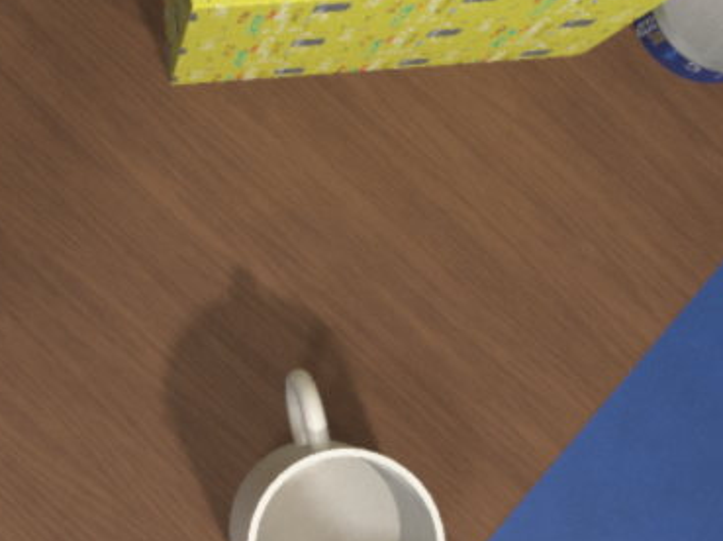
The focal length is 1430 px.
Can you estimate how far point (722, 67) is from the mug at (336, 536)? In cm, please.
30.4
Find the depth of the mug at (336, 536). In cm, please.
71.2
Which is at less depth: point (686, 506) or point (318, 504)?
point (318, 504)
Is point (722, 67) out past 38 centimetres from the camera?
Yes
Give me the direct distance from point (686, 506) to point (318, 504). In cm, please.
99.6
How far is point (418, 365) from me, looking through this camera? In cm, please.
73.0
